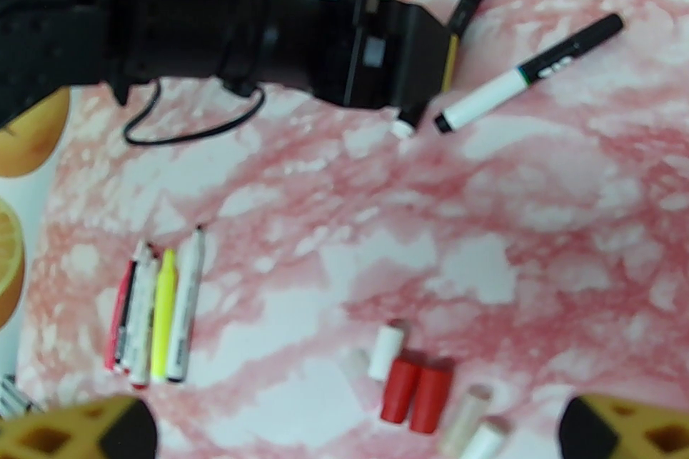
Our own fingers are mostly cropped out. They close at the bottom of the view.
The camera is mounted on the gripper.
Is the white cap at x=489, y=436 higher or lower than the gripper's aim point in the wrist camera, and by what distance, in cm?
down by 12.3
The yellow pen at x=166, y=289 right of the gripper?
No
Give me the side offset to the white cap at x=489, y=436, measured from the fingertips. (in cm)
right by 6.5
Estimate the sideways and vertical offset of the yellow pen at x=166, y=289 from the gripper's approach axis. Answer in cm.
left by 17.1; down by 16.2
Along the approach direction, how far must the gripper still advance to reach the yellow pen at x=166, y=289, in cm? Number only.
25.2
